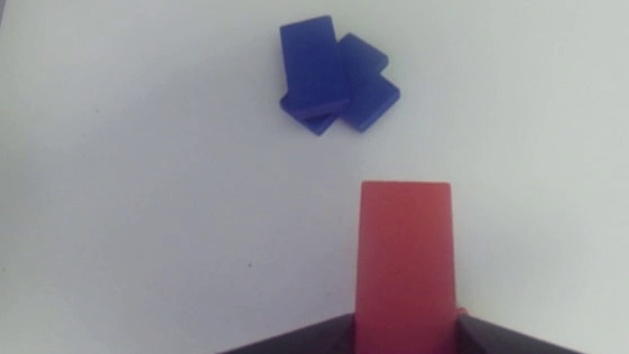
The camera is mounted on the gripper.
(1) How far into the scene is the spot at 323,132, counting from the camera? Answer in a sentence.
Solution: The spot at 323,132 has a depth from the camera of 19.7 centimetres.
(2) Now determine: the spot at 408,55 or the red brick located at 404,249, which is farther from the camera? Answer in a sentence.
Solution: Looking at the spot at 408,55 and the red brick located at 404,249, the one further back is the spot at 408,55.
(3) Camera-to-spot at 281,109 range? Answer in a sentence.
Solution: The camera is separated from the spot at 281,109 by 20.4 centimetres.
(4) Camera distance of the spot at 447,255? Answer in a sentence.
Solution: Looking through the camera, the spot at 447,255 is about 12.7 centimetres away.
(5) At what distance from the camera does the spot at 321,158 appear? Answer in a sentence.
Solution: The z-distance from the camera to the spot at 321,158 is 19.3 centimetres.
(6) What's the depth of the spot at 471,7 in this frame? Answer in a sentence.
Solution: From where the picture was taken, the spot at 471,7 is about 20.8 centimetres away.
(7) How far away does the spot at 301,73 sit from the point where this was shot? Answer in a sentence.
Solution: The spot at 301,73 lies at roughly 18.8 centimetres from the camera.
